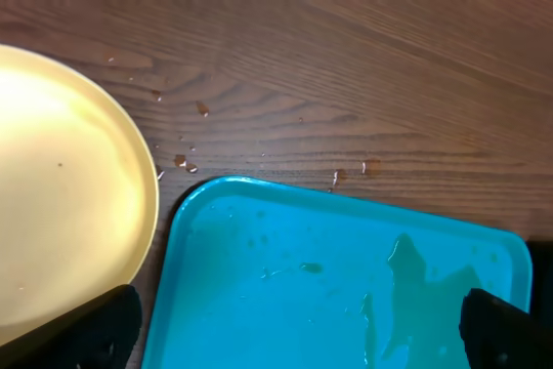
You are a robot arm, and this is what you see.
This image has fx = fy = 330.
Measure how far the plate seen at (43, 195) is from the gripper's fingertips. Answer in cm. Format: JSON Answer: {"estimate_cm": 21}
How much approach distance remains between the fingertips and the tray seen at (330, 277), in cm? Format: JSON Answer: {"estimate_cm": 17}
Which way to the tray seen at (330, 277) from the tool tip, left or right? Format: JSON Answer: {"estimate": "right"}
